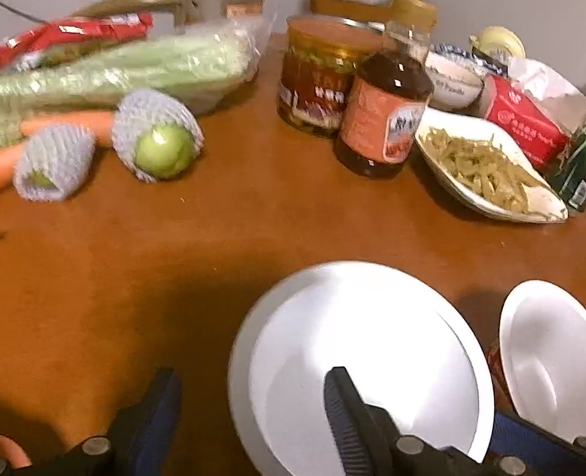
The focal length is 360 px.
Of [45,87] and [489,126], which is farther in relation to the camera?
[489,126]

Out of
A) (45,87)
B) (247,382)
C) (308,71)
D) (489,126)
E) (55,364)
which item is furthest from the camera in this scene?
(489,126)

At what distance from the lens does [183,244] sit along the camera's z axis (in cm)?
22.0

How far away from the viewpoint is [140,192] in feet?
0.81

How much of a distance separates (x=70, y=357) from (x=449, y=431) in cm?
18.8

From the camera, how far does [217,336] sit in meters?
0.18

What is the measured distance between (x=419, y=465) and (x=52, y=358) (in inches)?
7.06

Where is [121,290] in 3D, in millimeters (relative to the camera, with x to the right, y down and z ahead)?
(-98, 29, 189)

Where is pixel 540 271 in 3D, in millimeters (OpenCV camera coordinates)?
(224, 22, 270)

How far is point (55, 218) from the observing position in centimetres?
21.6

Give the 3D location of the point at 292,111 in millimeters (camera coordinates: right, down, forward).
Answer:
(1, -119, 329)

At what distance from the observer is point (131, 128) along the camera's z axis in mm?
220

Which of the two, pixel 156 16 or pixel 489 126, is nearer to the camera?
pixel 489 126

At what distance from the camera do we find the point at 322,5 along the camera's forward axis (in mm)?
948

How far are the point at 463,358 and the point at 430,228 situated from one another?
0.15m

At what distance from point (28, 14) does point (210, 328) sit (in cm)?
126.0

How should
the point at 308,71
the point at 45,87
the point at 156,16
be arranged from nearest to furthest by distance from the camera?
the point at 45,87 < the point at 308,71 < the point at 156,16

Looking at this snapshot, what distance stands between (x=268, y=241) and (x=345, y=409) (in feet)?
0.50

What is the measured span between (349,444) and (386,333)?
78 mm

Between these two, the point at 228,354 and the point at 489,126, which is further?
the point at 489,126

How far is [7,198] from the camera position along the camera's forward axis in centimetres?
22.1

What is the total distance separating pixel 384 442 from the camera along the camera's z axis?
0.250 ft

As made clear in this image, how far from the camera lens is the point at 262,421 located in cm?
11.2
